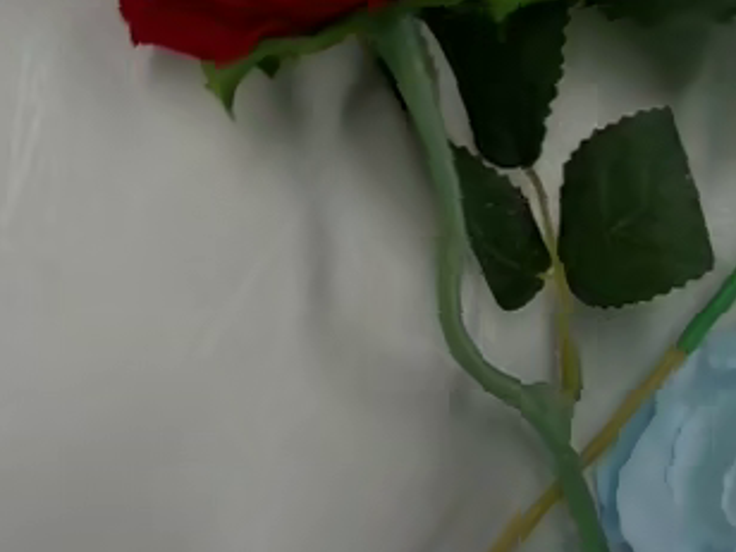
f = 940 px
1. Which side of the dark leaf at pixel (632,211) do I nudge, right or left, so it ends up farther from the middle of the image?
Left.
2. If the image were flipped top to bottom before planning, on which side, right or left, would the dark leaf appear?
Right.
